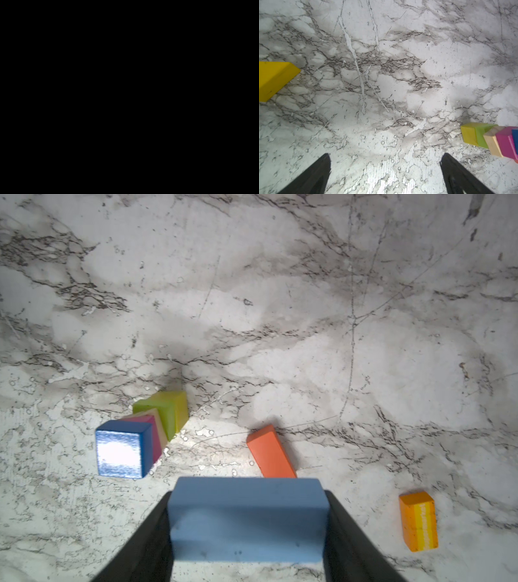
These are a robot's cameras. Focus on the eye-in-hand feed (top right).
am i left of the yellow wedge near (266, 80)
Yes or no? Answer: no
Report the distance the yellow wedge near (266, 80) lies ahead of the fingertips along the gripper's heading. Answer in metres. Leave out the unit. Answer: 0.064
